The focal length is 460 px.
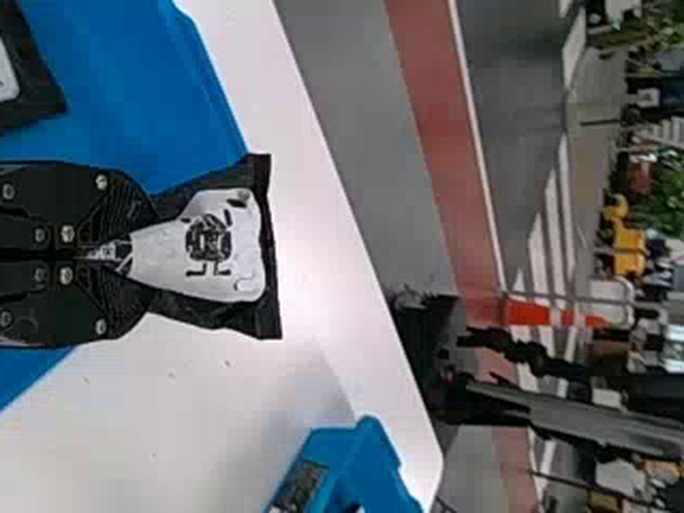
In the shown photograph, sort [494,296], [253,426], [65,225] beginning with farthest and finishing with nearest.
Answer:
[494,296] → [253,426] → [65,225]

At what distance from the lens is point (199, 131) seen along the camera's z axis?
0.31 meters

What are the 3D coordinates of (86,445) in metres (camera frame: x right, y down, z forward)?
(-0.180, 0.133, 0.310)

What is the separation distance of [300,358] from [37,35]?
1.229ft

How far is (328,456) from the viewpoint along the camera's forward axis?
1.563 ft

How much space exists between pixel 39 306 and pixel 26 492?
0.23 m

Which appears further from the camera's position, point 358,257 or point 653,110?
point 653,110

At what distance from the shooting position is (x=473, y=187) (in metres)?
3.40

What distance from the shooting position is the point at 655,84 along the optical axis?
346.17 inches

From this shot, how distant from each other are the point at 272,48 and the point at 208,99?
7.28 inches

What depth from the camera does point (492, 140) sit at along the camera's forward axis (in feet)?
12.32

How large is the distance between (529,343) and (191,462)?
1.76m

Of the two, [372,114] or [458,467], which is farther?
[458,467]

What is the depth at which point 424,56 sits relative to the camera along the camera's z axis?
2.61 m

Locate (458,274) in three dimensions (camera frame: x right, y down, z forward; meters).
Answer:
(0.767, 0.121, 3.157)

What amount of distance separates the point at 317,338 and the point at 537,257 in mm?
5054

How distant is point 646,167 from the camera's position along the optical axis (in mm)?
9708

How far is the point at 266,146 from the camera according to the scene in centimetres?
44.9

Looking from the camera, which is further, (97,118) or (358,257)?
(358,257)

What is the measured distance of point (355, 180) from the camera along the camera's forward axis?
203.5cm

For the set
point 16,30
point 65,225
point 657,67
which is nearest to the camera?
point 65,225

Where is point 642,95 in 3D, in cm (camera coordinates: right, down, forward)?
(549.0, -297.5, 889.7)

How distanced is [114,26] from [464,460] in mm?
3743
